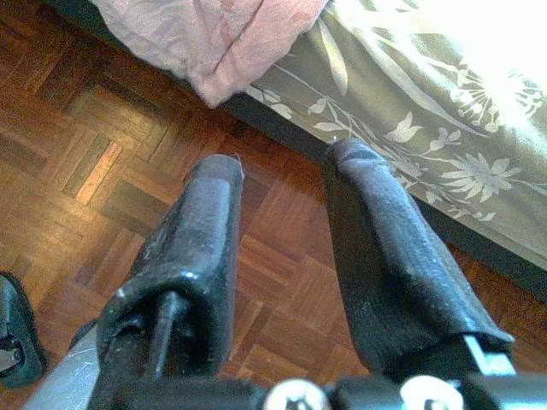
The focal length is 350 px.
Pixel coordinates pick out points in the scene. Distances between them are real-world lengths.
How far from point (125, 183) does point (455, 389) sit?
69.3 centimetres

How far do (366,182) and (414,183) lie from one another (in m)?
0.435

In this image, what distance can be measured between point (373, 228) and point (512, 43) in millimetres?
357

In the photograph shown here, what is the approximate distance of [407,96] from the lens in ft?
1.120

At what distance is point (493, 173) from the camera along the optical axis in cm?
39.5

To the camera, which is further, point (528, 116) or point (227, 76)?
point (227, 76)

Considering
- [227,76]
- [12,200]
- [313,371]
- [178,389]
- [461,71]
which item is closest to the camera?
[178,389]

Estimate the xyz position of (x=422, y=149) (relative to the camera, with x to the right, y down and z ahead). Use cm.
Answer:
(17.4, -6.0, 38.6)

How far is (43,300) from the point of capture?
2.084ft

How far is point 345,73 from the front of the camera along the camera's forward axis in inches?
13.64

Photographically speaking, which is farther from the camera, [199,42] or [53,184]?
[53,184]

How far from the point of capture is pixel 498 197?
43.3 centimetres

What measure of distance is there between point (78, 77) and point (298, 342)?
27.88 inches

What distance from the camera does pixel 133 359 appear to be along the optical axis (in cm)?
6.4

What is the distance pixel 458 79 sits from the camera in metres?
0.320

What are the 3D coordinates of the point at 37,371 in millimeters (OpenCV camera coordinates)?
(-417, 303, 609)

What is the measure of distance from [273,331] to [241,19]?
0.624 metres

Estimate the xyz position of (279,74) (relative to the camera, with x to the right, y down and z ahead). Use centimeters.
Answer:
(1.0, -14.5, 38.6)

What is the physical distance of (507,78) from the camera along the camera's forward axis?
1.045 ft

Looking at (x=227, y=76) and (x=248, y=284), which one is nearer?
(x=227, y=76)

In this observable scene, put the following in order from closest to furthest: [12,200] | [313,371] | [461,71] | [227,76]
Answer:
[461,71]
[227,76]
[12,200]
[313,371]

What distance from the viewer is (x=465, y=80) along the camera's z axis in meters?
0.319

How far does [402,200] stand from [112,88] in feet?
2.377
